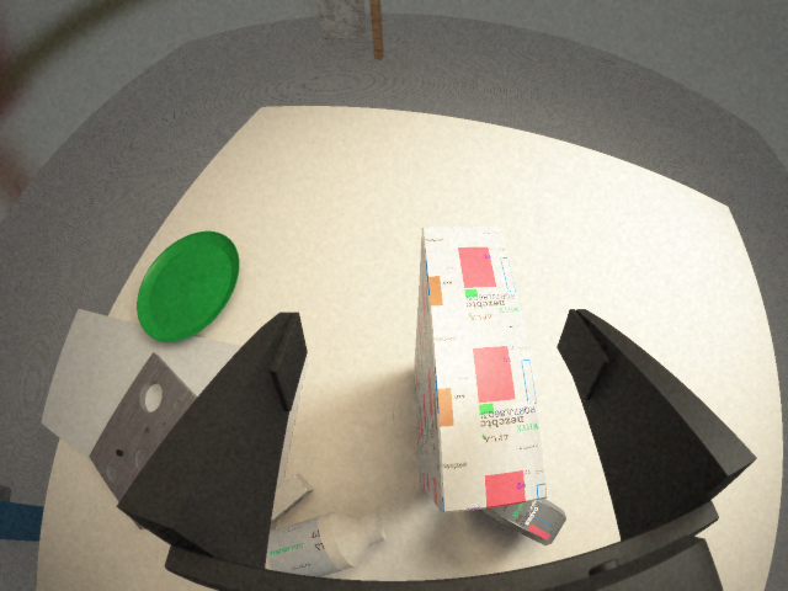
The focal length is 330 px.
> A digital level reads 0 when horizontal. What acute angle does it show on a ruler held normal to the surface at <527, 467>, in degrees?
90°
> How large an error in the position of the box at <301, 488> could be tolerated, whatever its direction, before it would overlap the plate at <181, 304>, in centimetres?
22 cm
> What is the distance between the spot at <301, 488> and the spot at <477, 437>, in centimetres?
25 cm
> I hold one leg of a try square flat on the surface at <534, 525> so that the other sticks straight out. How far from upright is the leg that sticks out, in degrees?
4°
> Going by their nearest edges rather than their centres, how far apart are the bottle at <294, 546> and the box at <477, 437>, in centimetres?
5 cm
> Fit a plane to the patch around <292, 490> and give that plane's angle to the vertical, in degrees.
90°
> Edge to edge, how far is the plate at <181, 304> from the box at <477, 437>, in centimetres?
25 cm
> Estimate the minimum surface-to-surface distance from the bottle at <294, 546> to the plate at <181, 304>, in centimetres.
26 cm
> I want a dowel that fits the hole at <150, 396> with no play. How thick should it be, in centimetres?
4 cm
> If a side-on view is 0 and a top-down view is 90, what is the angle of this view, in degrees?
61°
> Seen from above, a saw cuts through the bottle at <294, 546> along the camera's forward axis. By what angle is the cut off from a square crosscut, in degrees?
24°
